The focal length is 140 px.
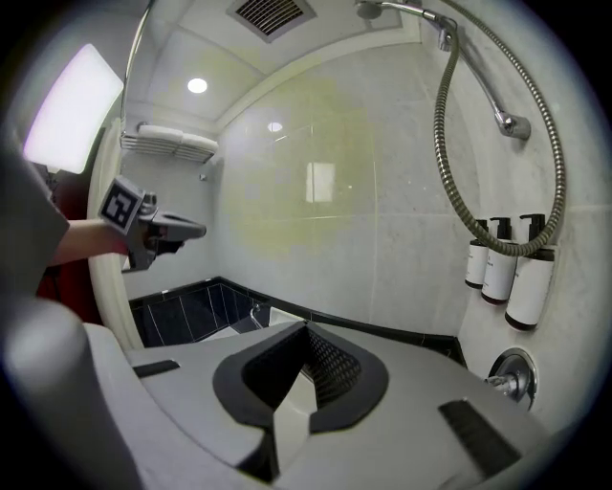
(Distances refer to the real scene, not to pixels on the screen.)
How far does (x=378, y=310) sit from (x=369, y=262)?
181 mm

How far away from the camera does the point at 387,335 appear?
453mm

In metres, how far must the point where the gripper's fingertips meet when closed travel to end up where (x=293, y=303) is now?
0.617

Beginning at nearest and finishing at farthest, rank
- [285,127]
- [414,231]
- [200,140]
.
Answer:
[414,231], [285,127], [200,140]

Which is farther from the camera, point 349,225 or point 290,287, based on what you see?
point 290,287

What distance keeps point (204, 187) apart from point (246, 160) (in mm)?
483

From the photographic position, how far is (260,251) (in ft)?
2.468

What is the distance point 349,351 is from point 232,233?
0.977 metres

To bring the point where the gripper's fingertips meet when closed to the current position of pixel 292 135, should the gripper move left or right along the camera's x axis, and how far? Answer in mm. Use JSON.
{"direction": "left", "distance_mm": 63}

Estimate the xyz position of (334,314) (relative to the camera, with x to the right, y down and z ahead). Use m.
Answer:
(0.111, 0.273, 0.568)

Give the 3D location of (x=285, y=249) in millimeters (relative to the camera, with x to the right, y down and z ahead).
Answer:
(-101, 2, 657)

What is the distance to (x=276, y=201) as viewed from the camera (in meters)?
0.645

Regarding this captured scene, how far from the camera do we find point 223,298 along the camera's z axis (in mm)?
1112

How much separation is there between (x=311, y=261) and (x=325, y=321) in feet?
0.879

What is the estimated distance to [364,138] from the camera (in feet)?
1.339

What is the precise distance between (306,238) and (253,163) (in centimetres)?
53.2

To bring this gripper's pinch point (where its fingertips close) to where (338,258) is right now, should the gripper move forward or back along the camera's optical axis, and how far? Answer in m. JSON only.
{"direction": "forward", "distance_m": 0.419}

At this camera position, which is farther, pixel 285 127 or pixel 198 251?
pixel 198 251

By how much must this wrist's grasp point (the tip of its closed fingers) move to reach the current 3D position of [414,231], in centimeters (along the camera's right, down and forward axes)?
(33.2, -10.7, 27.3)

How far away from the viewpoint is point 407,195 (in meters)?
0.375

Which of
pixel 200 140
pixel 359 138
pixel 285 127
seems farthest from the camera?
pixel 200 140

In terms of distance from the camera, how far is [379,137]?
383 millimetres

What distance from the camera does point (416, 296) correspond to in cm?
39.5

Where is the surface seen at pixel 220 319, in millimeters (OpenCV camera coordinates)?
(-772, 622, 1096)

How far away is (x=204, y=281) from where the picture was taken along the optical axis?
984 mm

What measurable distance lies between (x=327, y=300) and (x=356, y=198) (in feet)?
1.347

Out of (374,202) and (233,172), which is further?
(233,172)
